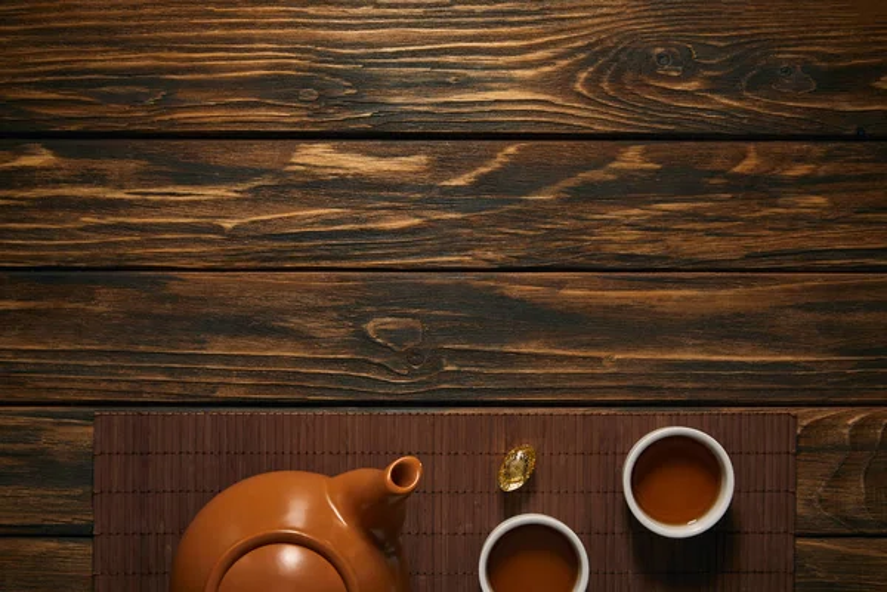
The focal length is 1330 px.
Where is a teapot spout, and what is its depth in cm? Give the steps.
Pixel: (377, 496)
Edge pixels: (342, 515), (420, 472)
Apparent span = sqrt((420 - 342)^2 + (515 - 472)^2) = 89 px
Real span: about 4.9 cm
Distance = focal length * real span / apparent span = 1330 * 4.9 / 89 = 73.2 cm
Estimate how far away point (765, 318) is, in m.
0.82
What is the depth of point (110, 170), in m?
0.82
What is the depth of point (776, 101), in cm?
82.5
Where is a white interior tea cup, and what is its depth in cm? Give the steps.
Pixel: (714, 506)
Edge pixels: (642, 438), (716, 523)
Apparent span = sqrt((716 - 642)^2 + (523 - 438)^2) = 113 px
Real span: about 6.7 cm
Distance = focal length * real span / apparent span = 1330 * 6.7 / 113 = 78.9 cm
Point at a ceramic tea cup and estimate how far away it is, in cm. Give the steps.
Pixel: (677, 481)
Edge pixels: (633, 447), (723, 514)
Apparent span = sqrt((723 - 633)^2 + (514 - 447)^2) = 112 px
Real span: about 6.8 cm
Distance = focal length * real span / apparent span = 1330 * 6.8 / 112 = 80.8 cm
